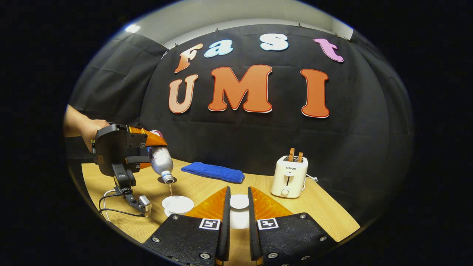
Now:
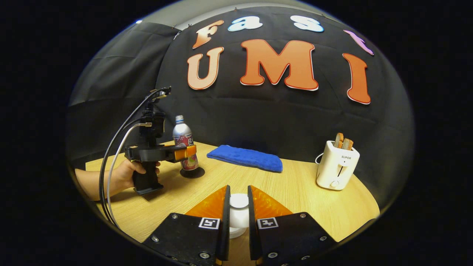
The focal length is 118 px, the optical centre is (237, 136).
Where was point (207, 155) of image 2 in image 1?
[181, 169]
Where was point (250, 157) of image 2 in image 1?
[216, 171]
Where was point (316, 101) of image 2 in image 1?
[272, 121]
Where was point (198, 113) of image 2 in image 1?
[176, 134]
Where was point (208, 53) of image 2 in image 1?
[186, 79]
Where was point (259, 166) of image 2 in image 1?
[222, 178]
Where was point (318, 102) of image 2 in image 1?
[273, 122]
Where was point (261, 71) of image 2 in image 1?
[224, 98]
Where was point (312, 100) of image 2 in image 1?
[267, 121]
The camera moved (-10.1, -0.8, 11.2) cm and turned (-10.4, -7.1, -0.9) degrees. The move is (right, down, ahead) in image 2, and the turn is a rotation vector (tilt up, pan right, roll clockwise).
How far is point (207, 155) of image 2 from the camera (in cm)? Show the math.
Same point in image 1: (181, 169)
Lens distortion: too large to triangulate
Estimated depth: about 56.4 cm
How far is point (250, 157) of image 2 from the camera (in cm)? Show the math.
Same point in image 1: (216, 171)
Lens distortion: too large to triangulate
Estimated depth: about 54.4 cm
